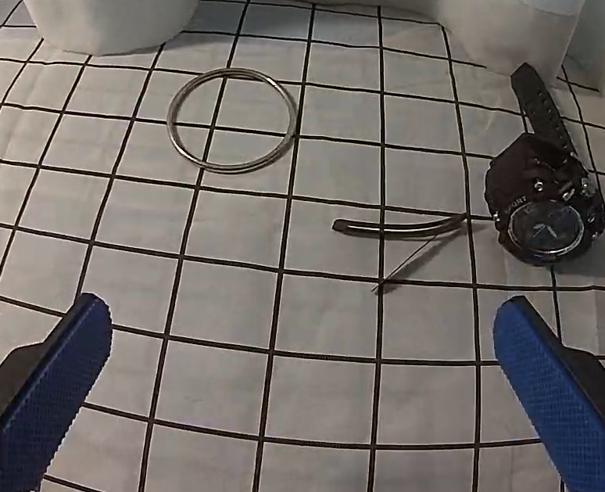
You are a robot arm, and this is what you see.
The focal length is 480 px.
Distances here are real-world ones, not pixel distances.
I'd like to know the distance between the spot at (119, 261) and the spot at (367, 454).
approximately 14.3 cm
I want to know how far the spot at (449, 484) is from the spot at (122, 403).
approximately 14.6 cm
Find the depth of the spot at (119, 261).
approximately 22.0 cm
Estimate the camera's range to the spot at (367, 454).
approximately 19.3 cm
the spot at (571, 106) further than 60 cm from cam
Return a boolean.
false
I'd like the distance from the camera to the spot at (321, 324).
approximately 21.6 cm
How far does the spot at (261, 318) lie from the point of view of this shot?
approximately 21.5 cm
